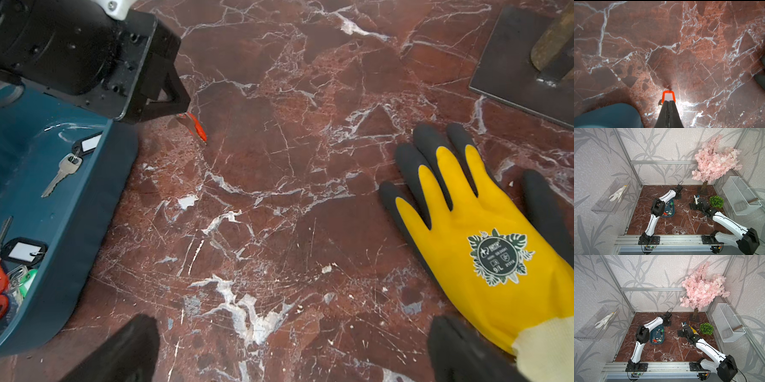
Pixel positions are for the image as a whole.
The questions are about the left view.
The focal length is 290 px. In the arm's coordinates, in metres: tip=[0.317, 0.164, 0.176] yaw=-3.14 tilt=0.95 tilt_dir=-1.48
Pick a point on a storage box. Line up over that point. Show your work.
Storage box: pixel (105, 188)
Where the gripper would land: (317, 325)
Error right in the picture ≈ -0.201 m
Error up in the picture ≈ 0.108 m
Picture right, in the arm's axes = (cos(yaw), sin(yaw)) = (cos(-3.14), sin(-3.14)) = (-1.000, -0.002)
Picture up, in the arm's axes = (-sin(yaw), cos(yaw)) = (0.002, -1.000)
Move = error right × picture right + error up × picture up = -0.201 × (-1.000, -0.002) + 0.108 × (0.002, -1.000) = (0.201, -0.108) m
Goal = tip + move = (0.317, 0.164) + (0.201, -0.108) = (0.518, 0.056) m
Distance to move = √(0.201² + (-0.108)²) = 0.228 m
Lined up before the move (within 0.02 m)? 0.228 ≥ 0.02, so no
